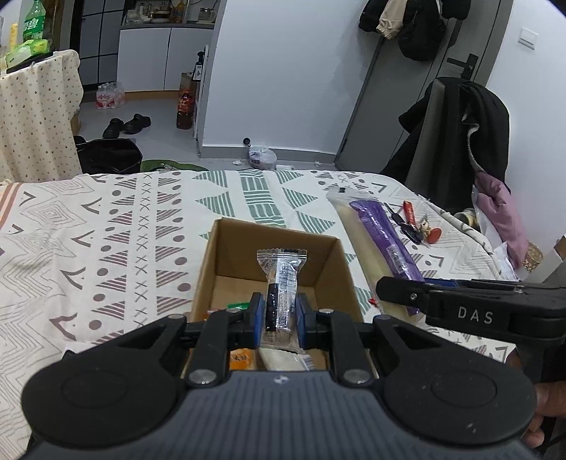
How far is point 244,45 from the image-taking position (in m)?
1.09

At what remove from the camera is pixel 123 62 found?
5.623ft

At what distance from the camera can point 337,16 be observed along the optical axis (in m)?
1.06

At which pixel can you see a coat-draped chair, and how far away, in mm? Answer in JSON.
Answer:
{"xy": [456, 142], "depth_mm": 665}

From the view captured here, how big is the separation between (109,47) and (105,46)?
56mm

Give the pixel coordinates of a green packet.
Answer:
(238, 305)

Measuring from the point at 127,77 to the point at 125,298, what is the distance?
2.54 meters

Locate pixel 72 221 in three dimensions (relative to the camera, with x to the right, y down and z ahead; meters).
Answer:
(-0.371, -0.027, 0.364)

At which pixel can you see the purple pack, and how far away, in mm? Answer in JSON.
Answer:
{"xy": [384, 244], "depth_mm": 196}

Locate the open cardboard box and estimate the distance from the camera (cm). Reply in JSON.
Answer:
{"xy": [226, 255], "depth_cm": 34.1}

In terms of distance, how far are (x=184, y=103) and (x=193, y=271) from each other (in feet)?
5.38

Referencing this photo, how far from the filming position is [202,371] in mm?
61

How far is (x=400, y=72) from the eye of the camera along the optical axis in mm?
1152

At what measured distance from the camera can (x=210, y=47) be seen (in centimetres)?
117.2

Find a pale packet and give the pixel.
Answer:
[283, 359]

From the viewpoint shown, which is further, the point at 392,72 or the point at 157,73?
the point at 157,73

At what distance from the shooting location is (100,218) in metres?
0.39

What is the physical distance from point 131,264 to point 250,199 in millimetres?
264

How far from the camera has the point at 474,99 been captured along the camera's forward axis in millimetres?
585

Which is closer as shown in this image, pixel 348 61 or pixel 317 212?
pixel 317 212

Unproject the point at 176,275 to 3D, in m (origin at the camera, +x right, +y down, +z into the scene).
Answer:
(-0.146, 0.055, 0.351)

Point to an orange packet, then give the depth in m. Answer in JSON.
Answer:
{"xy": [241, 357], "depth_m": 0.234}

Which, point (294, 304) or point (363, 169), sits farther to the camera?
point (363, 169)
